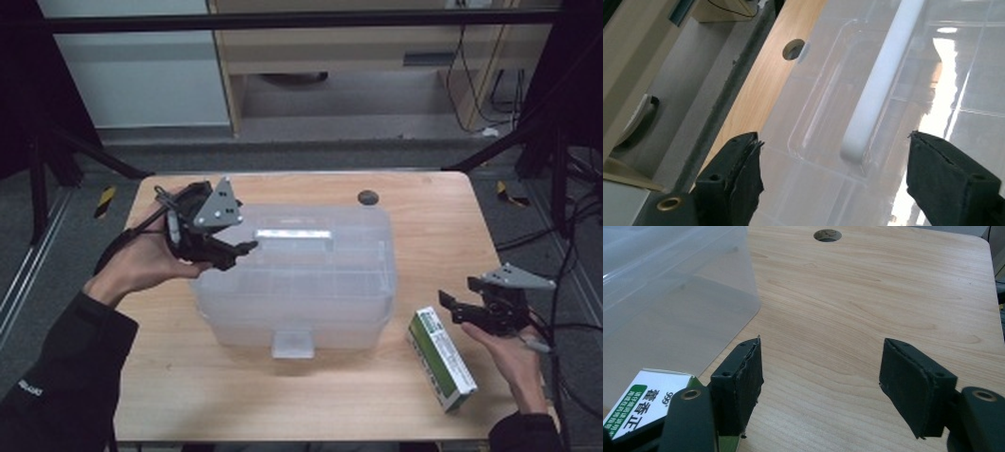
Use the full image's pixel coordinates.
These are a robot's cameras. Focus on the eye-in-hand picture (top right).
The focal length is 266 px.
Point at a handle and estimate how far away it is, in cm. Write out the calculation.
Location: (882, 81)
Opposite edges: (871, 68), (893, 77)
Size in the image = √((893 - 871)² + (77 - 68)²) = 24 px
True size ≈ 1.2 cm
Depth = focal length × true size / size in the image = 266 × 1.2 / 24 = 13.3 cm
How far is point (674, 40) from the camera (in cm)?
132.9
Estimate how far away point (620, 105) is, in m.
1.19
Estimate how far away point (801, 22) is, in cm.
52.6
